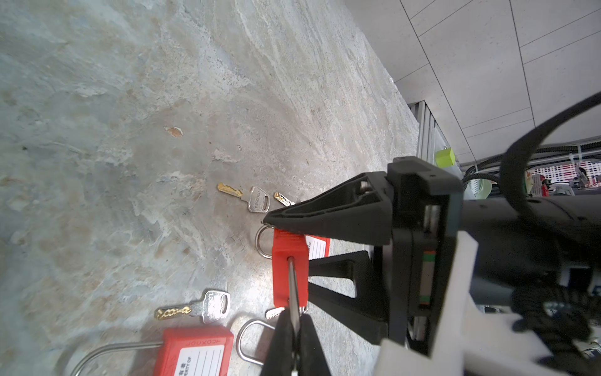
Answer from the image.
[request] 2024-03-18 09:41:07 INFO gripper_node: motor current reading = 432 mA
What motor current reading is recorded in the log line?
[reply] 432 mA
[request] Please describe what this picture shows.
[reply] A black robotic gripper is positioned at a red padlock on a mottled grey surface, with other red padlocks and several keys lying nearby.
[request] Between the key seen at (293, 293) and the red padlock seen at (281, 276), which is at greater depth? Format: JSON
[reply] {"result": "red padlock"}
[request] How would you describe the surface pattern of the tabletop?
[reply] The tabletop has a mottled, stone-like pattern of grey with brownish patches.
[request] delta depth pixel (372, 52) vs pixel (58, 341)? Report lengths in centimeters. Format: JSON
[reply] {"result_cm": 27.5}
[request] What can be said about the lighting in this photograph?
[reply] The scene is brightly and fairly evenly lit, with some light reflecting off the tabletop.
